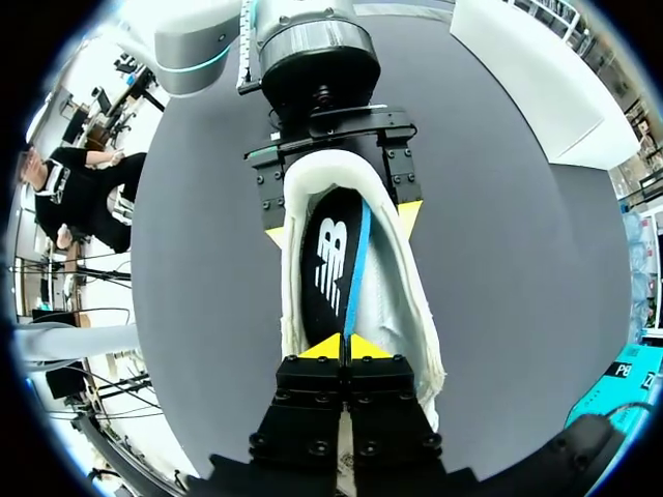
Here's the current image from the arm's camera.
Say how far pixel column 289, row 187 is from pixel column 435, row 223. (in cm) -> About 14.8 centimeters
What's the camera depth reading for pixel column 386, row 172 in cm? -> About 16.0 centimeters
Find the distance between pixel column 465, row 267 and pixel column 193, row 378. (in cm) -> About 34.9 centimeters
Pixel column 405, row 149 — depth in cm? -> About 15.0 centimeters
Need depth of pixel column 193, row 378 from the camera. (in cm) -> About 19.7 centimeters
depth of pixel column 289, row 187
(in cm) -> About 10.0 centimeters
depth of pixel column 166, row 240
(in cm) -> About 22.7 centimeters
